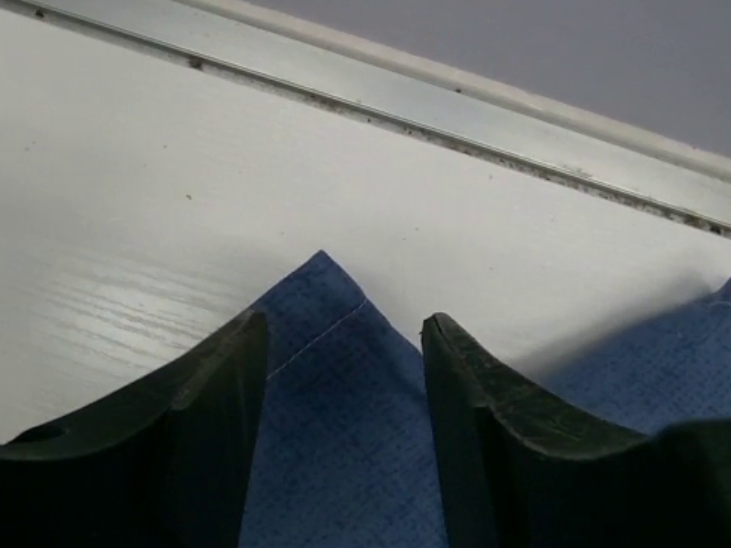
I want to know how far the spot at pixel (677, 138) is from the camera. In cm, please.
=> 25.3 cm
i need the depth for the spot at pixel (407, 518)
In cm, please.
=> 18.4 cm
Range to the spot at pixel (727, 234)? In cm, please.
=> 25.3 cm
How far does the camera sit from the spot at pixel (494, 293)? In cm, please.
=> 23.2 cm
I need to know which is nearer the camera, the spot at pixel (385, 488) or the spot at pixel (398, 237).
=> The spot at pixel (385, 488)
